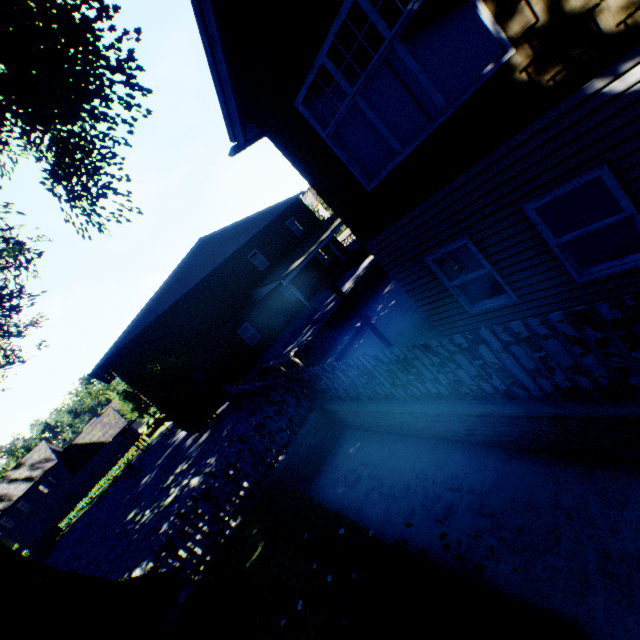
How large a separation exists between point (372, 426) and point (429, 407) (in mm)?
2524

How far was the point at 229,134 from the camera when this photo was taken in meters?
6.44

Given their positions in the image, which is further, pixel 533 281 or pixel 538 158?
pixel 533 281

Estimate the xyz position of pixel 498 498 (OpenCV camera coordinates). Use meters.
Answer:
(2.55, 2.55, 4.56)

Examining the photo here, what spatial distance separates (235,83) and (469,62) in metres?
9.94

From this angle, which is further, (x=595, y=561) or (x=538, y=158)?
(x=538, y=158)

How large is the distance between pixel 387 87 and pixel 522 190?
6.16 m

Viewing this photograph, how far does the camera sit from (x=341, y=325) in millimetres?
15883

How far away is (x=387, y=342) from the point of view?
431 inches

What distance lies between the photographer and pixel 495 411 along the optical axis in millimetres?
4469

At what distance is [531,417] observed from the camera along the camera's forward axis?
416cm

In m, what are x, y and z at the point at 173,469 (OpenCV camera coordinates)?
(-7.78, 7.93, 16.98)

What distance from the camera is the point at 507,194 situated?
4.87 m

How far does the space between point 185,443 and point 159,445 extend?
37.4ft

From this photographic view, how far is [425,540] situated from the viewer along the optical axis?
490 centimetres

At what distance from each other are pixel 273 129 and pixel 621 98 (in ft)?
17.7

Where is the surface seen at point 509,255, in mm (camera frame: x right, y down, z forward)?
(3266, -1112, 5516)

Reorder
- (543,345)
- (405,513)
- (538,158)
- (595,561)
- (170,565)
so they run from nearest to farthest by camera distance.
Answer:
1. (595,561)
2. (538,158)
3. (405,513)
4. (543,345)
5. (170,565)

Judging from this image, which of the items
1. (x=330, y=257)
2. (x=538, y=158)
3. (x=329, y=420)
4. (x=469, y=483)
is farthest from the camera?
(x=330, y=257)

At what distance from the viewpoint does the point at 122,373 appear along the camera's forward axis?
19.7 m

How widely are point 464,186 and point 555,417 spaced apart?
360cm

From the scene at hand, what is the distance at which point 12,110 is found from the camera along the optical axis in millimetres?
10672
